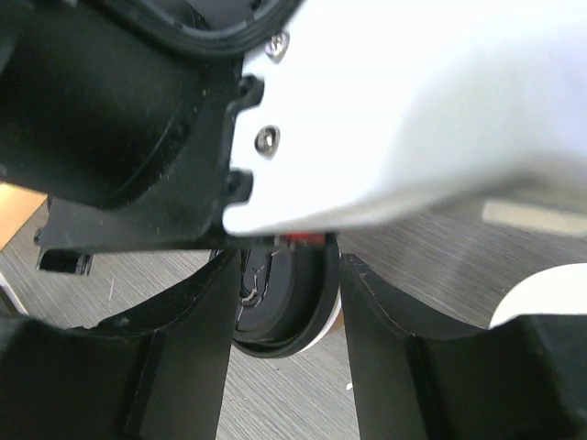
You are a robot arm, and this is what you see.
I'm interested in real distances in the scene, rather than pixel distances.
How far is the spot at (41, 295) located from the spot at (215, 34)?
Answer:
Close to 49.3 centimetres.
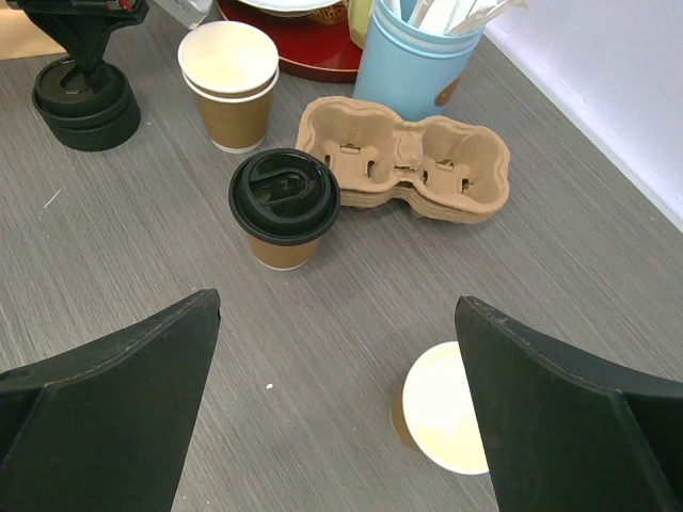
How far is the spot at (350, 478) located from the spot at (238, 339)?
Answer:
Close to 15.1 centimetres.
